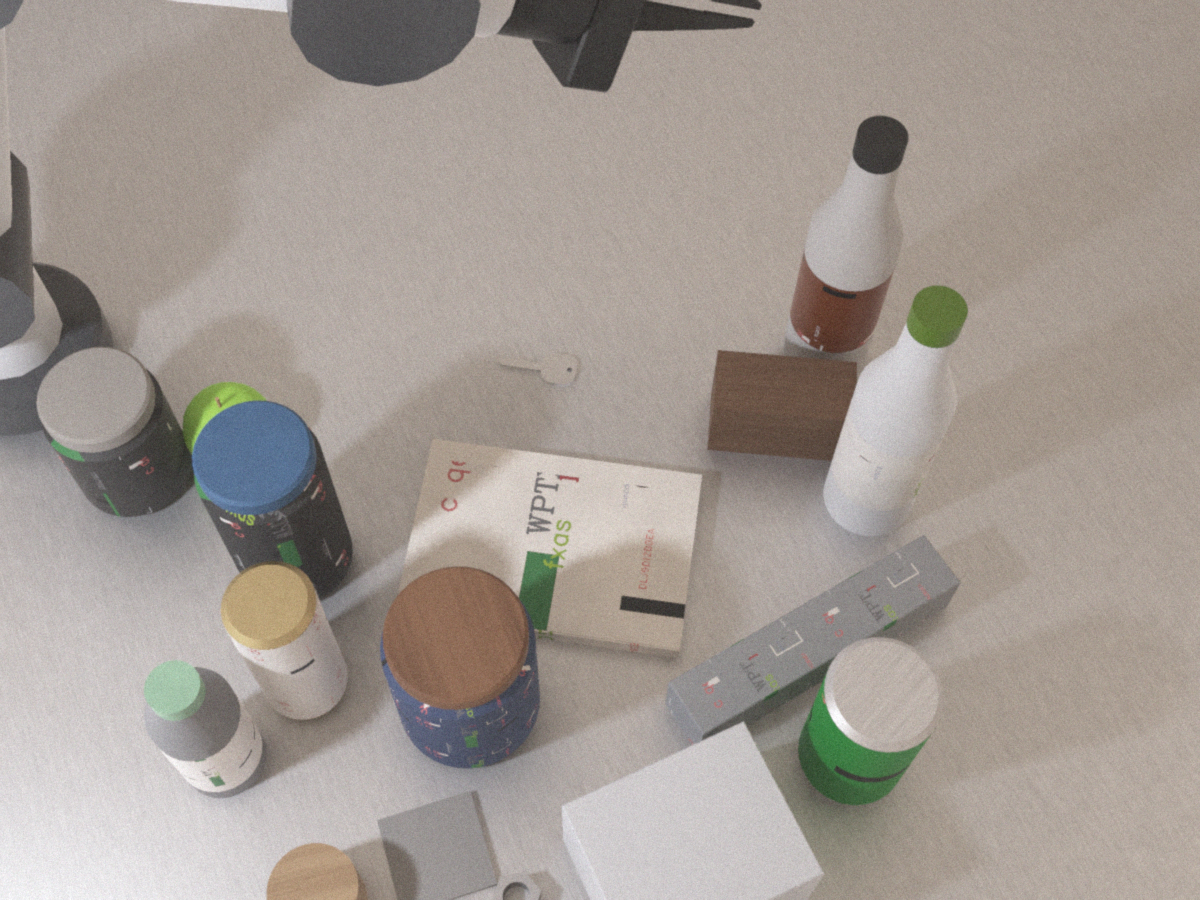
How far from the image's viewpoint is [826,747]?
0.842m

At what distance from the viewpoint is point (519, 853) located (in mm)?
889

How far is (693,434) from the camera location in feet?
3.363

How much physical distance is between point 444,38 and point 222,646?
419 mm

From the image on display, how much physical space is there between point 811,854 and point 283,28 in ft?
2.559

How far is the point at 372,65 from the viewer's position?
772 millimetres

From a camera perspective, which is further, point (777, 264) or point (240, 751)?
point (777, 264)

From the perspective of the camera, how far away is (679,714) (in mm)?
911

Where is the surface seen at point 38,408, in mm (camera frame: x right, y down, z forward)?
(-346, -26, 910)

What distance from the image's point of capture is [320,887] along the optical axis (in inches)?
32.96

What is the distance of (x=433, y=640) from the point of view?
0.821 metres

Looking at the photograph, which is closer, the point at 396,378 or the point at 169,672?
the point at 169,672

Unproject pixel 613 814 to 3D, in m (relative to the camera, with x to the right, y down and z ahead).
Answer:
(0.007, 0.202, 0.817)

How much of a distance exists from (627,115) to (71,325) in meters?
0.447

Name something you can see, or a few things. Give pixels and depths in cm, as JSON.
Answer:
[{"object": "tile", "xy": [437, 850], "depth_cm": 88.5}, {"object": "can", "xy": [285, 639], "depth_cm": 81.1}]

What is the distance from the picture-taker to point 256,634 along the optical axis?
81.1 centimetres

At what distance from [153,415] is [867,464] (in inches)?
17.59

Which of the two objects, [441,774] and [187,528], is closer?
[441,774]
